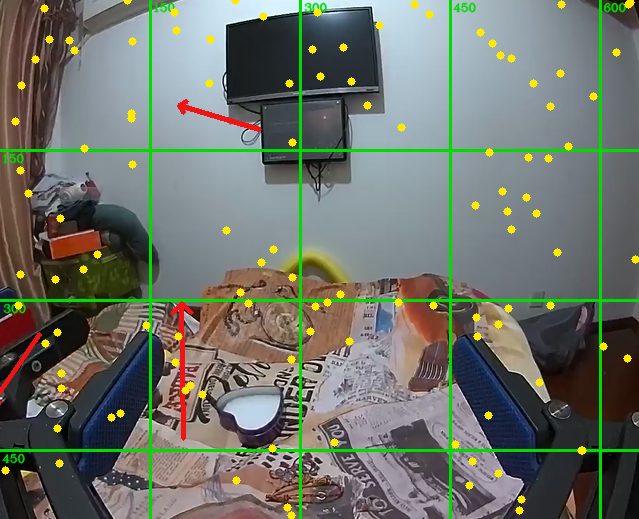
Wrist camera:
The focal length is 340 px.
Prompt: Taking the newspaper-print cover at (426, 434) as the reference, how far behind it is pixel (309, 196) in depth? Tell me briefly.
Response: Pixel (309, 196) is farther by 1.2m.

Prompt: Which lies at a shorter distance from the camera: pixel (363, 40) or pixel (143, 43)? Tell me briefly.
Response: Pixel (363, 40) is nearer.

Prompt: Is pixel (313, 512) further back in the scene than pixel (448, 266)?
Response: Nope

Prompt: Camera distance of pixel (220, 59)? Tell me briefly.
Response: Looks like 1.5m.

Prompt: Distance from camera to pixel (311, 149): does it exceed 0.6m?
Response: Yep

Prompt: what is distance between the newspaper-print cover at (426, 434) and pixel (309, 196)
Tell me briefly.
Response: Best guess: 1.3m.

